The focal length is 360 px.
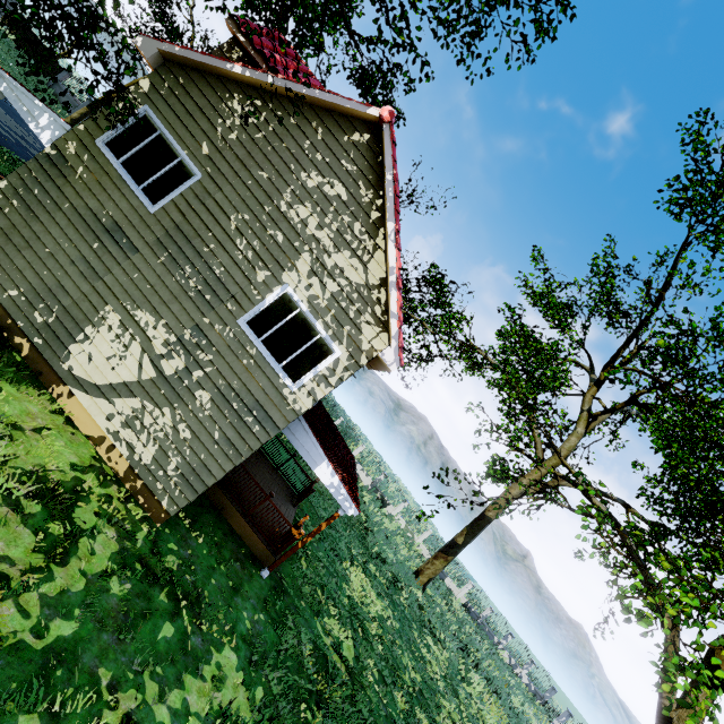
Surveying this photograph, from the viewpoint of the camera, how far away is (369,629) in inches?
533

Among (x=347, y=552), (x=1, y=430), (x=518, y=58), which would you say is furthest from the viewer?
(x=347, y=552)

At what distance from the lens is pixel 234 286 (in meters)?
8.03

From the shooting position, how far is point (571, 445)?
24.6 meters

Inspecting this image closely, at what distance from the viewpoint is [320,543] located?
15.1 meters

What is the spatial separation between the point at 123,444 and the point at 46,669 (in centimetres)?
407

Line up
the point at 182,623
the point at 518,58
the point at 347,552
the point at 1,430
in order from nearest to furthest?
the point at 1,430 < the point at 182,623 < the point at 518,58 < the point at 347,552

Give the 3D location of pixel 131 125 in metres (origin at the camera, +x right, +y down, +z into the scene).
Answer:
(-5.11, -5.26, 8.04)

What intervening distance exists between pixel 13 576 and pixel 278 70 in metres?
10.6

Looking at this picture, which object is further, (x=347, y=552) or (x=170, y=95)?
(x=347, y=552)

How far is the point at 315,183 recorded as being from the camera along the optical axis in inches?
320

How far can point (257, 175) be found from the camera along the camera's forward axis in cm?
808

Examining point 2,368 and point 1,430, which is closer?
point 1,430

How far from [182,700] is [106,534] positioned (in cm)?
304

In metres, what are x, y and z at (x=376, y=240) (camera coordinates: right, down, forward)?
(0.32, -2.74, 8.16)

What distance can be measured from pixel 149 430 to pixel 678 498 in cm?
2073

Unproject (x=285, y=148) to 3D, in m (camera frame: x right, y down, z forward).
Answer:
(-1.71, -4.78, 8.12)

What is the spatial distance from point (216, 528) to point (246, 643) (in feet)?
9.22

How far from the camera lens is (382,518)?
2688 centimetres

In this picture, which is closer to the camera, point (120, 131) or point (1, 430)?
point (1, 430)

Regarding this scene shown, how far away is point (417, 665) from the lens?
15.0 m

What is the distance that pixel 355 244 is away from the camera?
8.15m

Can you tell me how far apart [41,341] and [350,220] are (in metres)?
7.23
